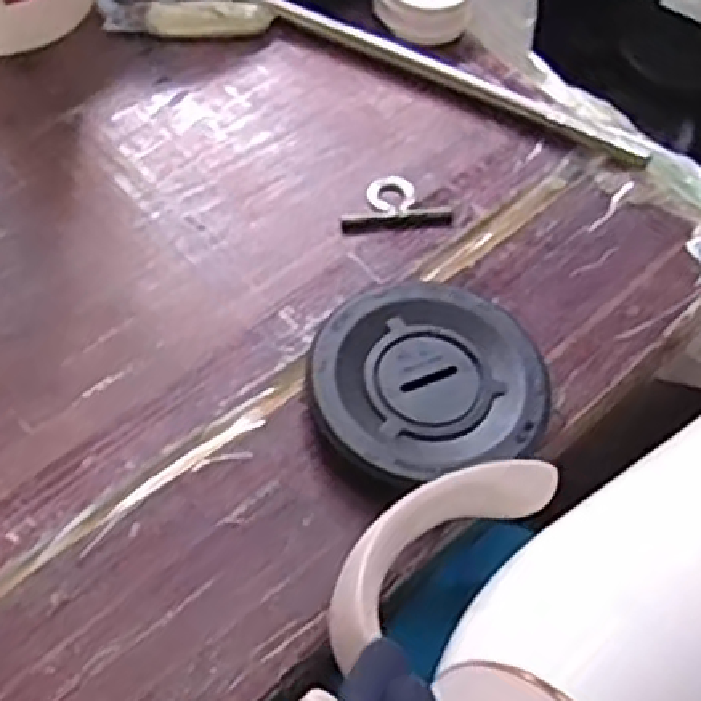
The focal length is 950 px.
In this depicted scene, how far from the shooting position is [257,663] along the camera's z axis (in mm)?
441

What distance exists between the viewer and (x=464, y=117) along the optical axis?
0.65 meters

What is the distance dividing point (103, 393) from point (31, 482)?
6.3cm

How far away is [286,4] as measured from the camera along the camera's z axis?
26.47 inches

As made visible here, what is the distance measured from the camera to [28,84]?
0.64 meters

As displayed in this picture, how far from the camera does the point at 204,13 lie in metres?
0.67

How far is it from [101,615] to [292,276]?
0.23 metres

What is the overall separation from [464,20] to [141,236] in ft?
1.02

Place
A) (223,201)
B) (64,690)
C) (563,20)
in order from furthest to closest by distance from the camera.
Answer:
1. (563,20)
2. (223,201)
3. (64,690)

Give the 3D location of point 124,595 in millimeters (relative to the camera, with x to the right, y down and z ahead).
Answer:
(-111, 120, 451)

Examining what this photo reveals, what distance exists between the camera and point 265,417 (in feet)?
1.68

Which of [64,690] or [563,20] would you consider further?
[563,20]

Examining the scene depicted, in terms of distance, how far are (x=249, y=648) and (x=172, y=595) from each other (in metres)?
0.05

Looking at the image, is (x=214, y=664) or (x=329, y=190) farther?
(x=329, y=190)

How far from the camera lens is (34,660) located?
1.406ft

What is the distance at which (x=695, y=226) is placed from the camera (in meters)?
0.63

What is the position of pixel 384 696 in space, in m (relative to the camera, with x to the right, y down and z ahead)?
(0.011, 0.111, 0.296)

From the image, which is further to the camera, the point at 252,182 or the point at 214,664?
the point at 252,182

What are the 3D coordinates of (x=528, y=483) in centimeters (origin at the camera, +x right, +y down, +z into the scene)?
(7.8, 5.9, 41.6)

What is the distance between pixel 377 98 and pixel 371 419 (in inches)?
10.50

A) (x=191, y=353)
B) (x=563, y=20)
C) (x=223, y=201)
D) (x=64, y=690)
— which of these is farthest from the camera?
(x=563, y=20)

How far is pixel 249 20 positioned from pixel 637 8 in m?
0.35

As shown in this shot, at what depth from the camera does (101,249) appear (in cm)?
56.1
